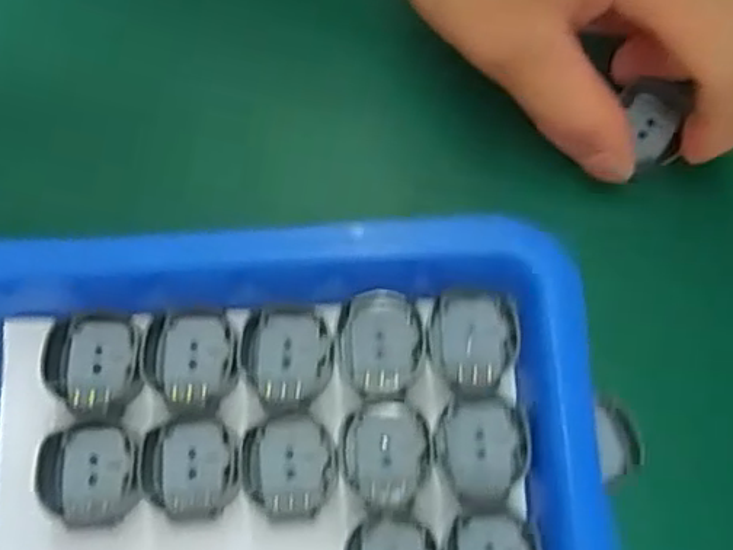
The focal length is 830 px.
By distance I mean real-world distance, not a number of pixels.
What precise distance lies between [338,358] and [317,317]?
0.013m

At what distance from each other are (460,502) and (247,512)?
0.186 feet

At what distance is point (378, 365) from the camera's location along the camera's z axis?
0.231 metres

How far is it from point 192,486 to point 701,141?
16.8 cm

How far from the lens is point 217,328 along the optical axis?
23.6 centimetres

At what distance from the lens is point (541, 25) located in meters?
0.207

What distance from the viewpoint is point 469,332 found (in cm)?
23.2

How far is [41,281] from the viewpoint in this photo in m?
0.229

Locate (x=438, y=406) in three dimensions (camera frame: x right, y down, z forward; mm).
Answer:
(20, 36, 227)

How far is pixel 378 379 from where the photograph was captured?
0.755ft

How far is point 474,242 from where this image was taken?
0.224 meters

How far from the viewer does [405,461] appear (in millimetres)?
223

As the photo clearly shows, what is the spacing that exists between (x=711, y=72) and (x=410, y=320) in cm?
10.3

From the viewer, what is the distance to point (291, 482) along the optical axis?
224 millimetres

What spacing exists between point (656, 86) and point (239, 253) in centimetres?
13.5

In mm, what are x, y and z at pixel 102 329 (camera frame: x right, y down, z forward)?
(-73, 15, 237)

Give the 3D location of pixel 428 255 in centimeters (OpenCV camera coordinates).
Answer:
(1.7, -0.5, 22.5)

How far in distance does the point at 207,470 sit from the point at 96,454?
0.030 m
